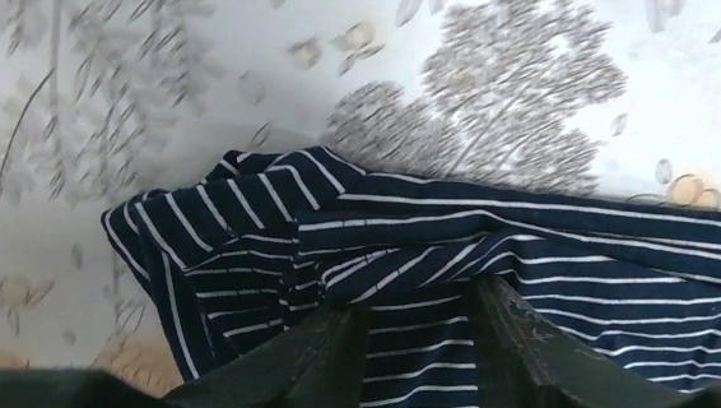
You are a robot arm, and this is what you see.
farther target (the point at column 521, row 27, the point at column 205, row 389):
The point at column 521, row 27
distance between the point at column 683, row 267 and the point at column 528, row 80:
6.9 centimeters
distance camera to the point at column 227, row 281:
14.7 centimeters
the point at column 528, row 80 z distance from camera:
13.8 centimeters
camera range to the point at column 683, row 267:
14.3 centimeters
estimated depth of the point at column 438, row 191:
14.1 centimeters
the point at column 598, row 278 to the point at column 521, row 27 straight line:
7.1 centimeters
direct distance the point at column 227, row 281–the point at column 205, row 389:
7.5 centimeters
